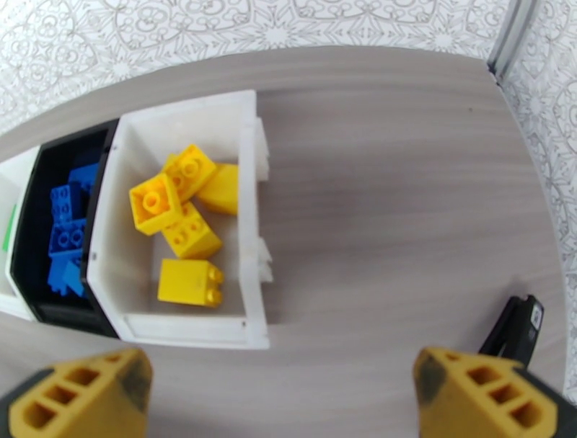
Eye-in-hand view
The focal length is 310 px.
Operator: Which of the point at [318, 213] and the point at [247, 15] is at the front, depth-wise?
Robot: point at [318, 213]
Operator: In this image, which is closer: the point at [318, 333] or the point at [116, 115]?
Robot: point at [318, 333]
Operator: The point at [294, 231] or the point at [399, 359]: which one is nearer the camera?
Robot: point at [399, 359]
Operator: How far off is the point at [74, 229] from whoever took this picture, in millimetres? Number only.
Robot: 225
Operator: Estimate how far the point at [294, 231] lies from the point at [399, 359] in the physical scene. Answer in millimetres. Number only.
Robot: 137
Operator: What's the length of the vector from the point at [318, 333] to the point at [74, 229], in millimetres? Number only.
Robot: 234
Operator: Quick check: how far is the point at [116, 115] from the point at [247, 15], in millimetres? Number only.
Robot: 214
